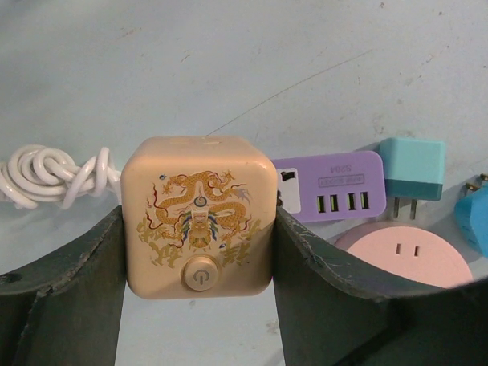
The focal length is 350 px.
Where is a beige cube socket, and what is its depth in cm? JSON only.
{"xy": [197, 180], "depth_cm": 12.0}
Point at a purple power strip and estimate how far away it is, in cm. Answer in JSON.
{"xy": [331, 185], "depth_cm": 25.4}
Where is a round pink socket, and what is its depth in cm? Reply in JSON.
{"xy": [400, 249], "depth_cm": 25.0}
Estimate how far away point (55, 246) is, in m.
0.31
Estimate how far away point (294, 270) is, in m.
0.10
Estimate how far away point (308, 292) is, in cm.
8.7
